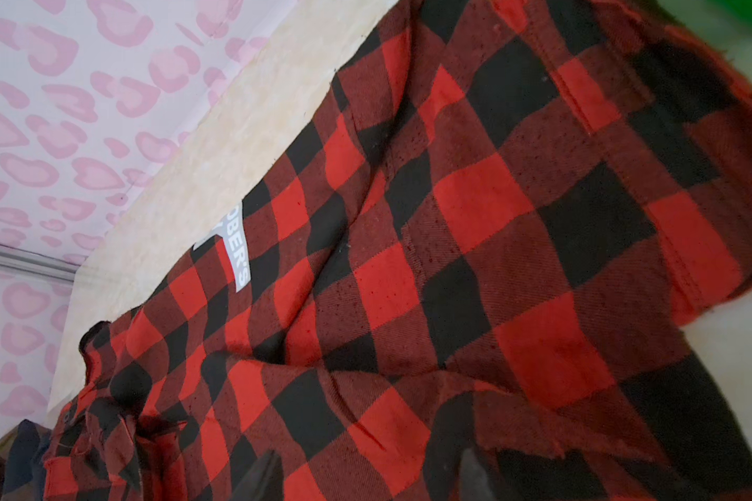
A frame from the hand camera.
**What's the hand-relative offset to the plaid shirt at (540, 181)?**
The displacement from the fingertips to the plaid shirt at (540, 181) in the end-effector frame is 3.2 inches to the right, 1.9 inches up and 3.9 inches forward.

